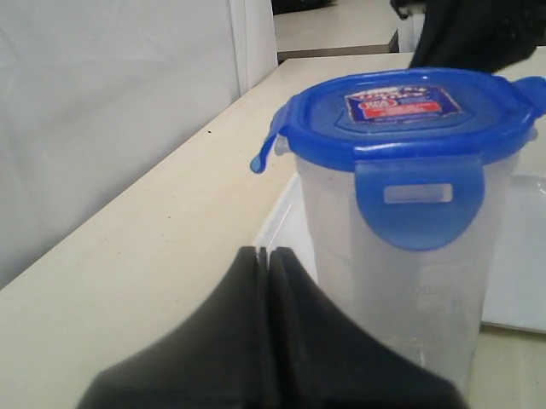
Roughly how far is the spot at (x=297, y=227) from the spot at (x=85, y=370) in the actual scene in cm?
Approximately 22.8 cm
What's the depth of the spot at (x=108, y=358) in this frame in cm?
Approximately 32.7 cm
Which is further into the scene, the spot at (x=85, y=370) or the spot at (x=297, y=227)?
The spot at (x=297, y=227)
